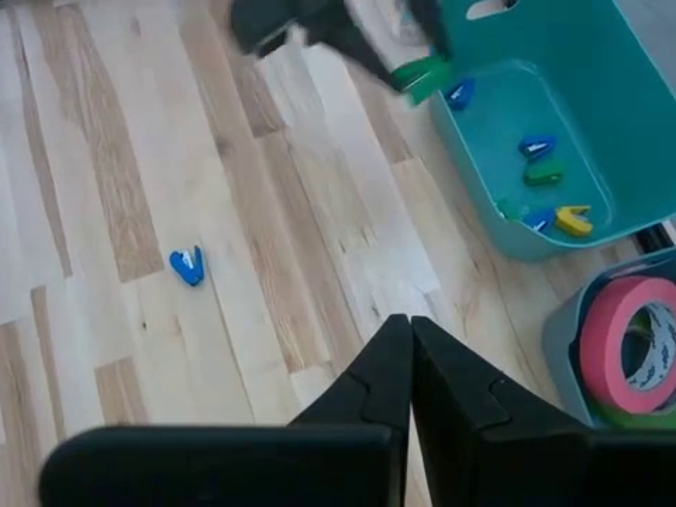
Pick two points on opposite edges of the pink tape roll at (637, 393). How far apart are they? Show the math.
Physical span ≈ 11.6 cm
Edges: (627, 411), (642, 277)
Span in pixels = √((642 - 627)² + (411 - 277)²) = 135 px
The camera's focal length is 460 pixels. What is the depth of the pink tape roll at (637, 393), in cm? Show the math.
Distance from the camera = focal length · physical span / span in pixels = 460 · 11.6 / 135 = 39.5 cm
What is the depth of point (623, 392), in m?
0.39
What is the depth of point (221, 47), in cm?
55.3
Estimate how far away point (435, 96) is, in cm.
47.4
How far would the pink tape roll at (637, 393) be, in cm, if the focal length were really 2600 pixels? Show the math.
Distance from the camera = focal length · physical span / span in pixels = 2600 · 11.6 / 135 = 223.4 cm
